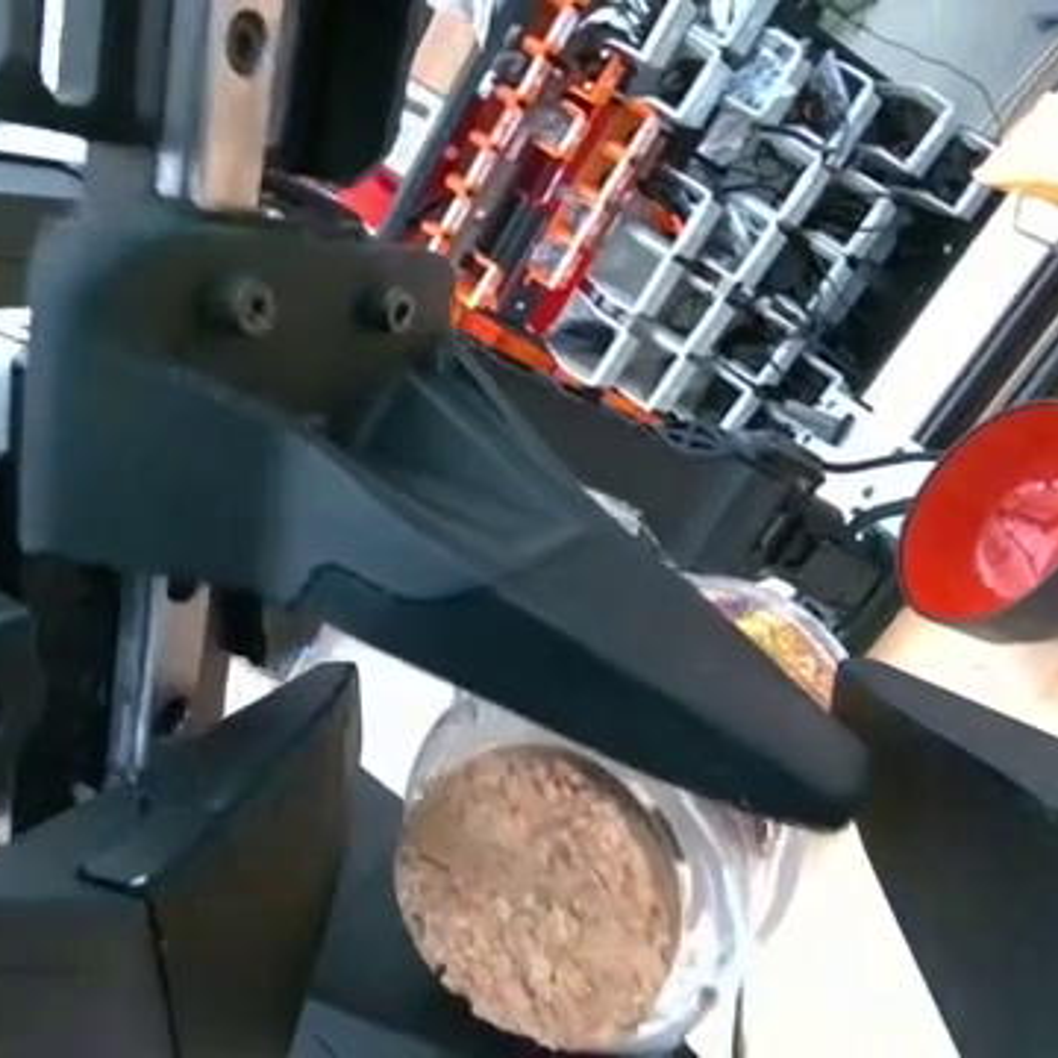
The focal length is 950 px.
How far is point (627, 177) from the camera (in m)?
1.971
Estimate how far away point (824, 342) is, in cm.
209.4
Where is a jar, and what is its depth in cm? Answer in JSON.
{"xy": [506, 789], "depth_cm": 9.0}
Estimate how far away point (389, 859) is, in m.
0.121
